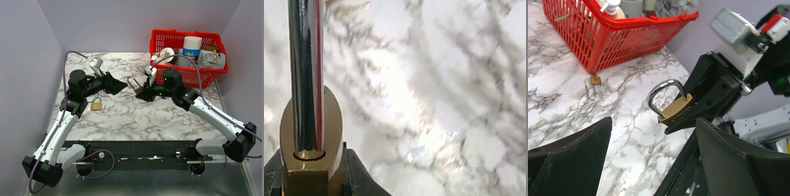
Query: I'd like the distance from the camera to point (281, 18). Report lengths in mm. Return JSON.
Result: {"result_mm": 453}
Query: Point (472, 135) — depth, in mm? Return JSON.
Result: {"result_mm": 390}
Query: How far is point (409, 4) from where the picture was taken, in mm? Return JSON.
Result: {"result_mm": 441}
Query: What's the depth to point (370, 49), in mm? Return JSON.
Result: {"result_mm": 429}
Query: Depth estimate for point (425, 28), please. Report lengths in mm. Return JSON.
Result: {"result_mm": 430}
